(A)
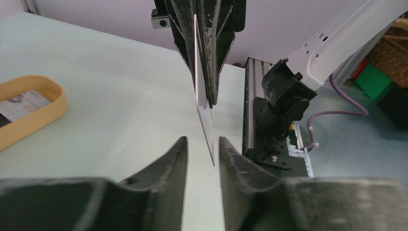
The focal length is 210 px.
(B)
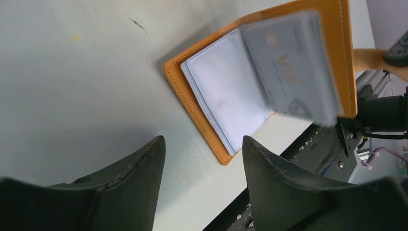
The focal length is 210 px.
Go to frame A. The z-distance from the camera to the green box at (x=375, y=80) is 25 in.
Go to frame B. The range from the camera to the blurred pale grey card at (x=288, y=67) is 7 in.
